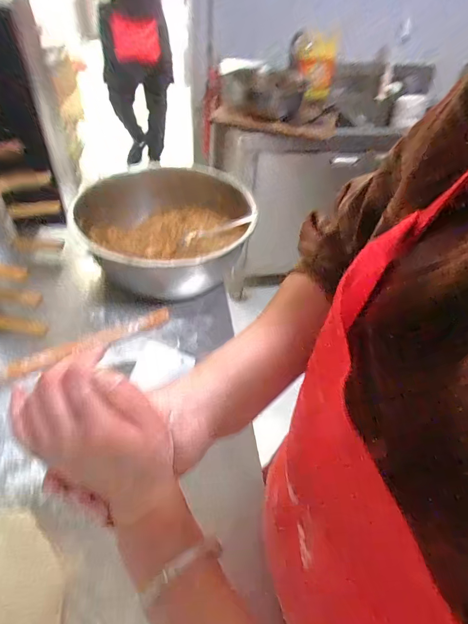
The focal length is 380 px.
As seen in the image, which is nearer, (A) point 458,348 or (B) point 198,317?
(A) point 458,348

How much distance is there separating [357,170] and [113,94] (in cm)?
145.7

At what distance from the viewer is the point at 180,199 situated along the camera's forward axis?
2.851 ft

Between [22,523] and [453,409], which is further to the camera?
[22,523]

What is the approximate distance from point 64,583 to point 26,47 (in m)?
1.324

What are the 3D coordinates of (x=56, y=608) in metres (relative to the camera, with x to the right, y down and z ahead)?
(-0.188, 0.314, 0.407)

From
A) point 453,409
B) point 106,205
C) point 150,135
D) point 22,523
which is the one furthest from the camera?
point 150,135

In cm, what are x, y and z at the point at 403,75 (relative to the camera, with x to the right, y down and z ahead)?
(77.2, -108.0, 175.2)

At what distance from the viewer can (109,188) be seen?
0.810m

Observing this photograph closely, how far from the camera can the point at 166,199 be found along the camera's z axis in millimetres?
859

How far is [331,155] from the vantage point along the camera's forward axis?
142.0cm

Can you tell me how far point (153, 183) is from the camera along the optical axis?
32.61 inches

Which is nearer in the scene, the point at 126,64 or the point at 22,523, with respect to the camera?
the point at 22,523

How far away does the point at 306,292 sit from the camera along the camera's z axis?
30.9cm

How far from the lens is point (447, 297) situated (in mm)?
170

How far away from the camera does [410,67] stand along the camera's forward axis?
1.770m

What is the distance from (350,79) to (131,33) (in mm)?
999

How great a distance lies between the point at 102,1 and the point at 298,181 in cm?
103.6

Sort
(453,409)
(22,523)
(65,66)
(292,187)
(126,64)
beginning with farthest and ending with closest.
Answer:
(65,66) > (126,64) > (292,187) > (22,523) > (453,409)

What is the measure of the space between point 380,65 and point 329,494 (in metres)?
2.006

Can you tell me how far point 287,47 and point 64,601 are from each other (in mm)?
2187

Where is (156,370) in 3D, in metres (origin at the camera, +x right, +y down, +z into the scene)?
(-0.130, 0.098, 0.640)

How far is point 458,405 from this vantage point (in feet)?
0.514
